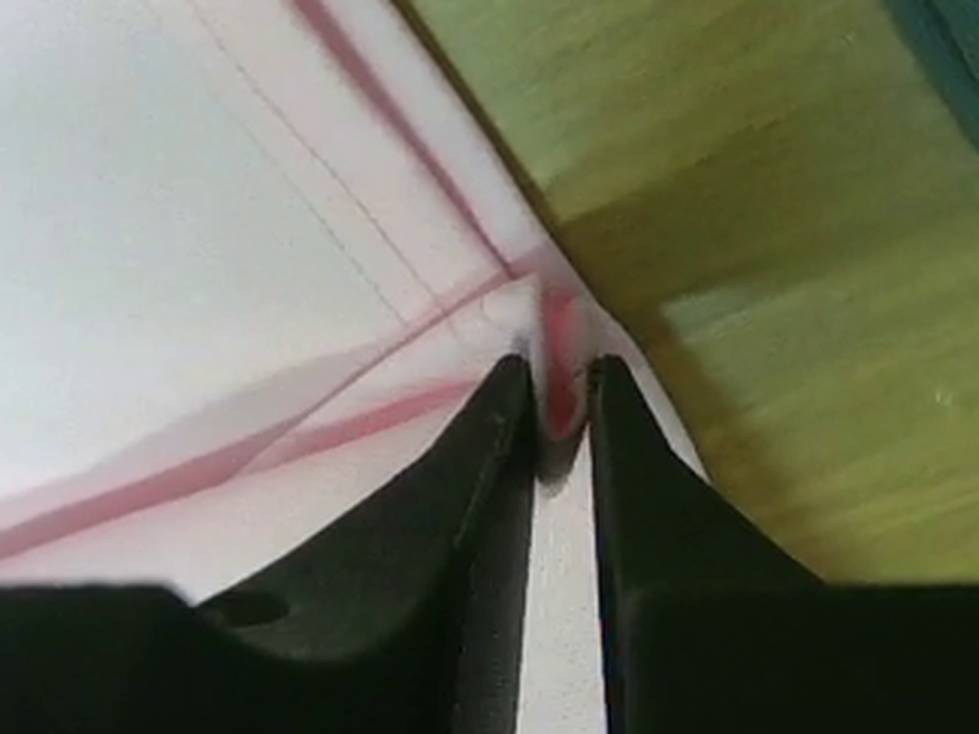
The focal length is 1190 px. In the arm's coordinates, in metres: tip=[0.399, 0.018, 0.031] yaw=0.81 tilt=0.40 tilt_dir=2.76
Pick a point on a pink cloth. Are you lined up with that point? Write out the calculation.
Pink cloth: at (77, 237)
Going straight down, the gripper lands at: (570, 344)
Offset right in the picture ≈ -0.071 m
Offset up in the picture ≈ 0.009 m
Picture right, in the arm's axes = (cos(yaw), sin(yaw)) = (cos(0.81), sin(0.81)) = (0.689, 0.724)
Picture up, in the arm's axes = (-sin(yaw), cos(yaw)) = (-0.724, 0.689)
Move = offset right × picture right + offset up × picture up = -0.071 × (0.689, 0.724) + 0.009 × (-0.724, 0.689) = (-0.055, -0.045) m
Goal = tip + move = (0.399, 0.018) + (-0.055, -0.045) = (0.344, -0.027) m
Length of the move = √((-0.055)² + (-0.045)²) = 0.071 m
Lined up (within 0.02 m)? 0.071 ≥ 0.02, so no
